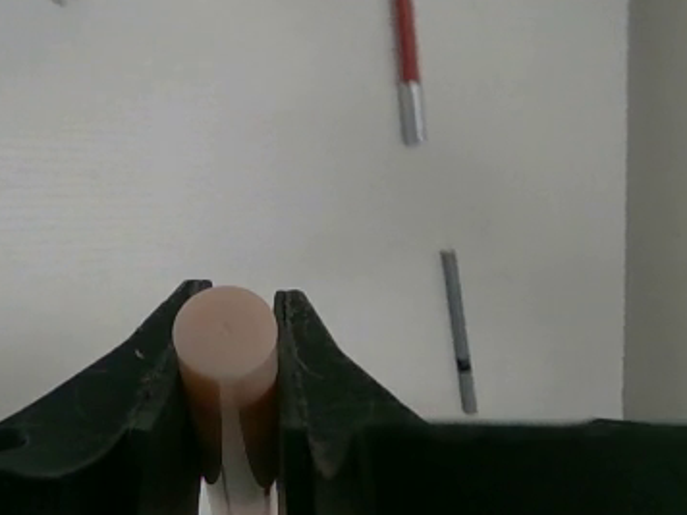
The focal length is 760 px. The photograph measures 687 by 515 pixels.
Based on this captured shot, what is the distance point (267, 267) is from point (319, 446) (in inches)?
13.88

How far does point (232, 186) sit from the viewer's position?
40.0 centimetres

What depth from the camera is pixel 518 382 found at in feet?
2.106

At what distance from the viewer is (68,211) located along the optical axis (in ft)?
1.082

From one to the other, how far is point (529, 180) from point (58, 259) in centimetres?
42.0

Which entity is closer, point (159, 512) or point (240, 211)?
point (159, 512)

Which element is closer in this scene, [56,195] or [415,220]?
[56,195]

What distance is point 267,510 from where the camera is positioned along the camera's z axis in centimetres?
13.3

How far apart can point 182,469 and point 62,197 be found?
9.92 inches

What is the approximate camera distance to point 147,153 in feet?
1.176

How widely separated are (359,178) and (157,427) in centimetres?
40.2

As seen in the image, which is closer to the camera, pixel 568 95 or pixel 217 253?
pixel 217 253

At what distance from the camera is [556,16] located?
0.653 metres

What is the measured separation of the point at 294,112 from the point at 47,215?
0.162 metres

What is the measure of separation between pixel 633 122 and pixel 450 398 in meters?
0.439

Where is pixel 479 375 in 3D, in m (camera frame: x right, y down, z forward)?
(0.103, 0.089, 0.598)

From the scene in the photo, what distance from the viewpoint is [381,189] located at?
0.493 meters

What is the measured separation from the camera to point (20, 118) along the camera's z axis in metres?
0.309

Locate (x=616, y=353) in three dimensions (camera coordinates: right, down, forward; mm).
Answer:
(270, 95, 786)

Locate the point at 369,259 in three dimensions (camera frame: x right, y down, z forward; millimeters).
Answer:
(16, 1, 490)

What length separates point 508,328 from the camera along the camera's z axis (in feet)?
2.053

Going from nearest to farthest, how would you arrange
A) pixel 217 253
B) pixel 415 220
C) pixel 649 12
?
pixel 217 253, pixel 415 220, pixel 649 12

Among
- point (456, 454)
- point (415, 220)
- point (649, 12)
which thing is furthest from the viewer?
point (649, 12)
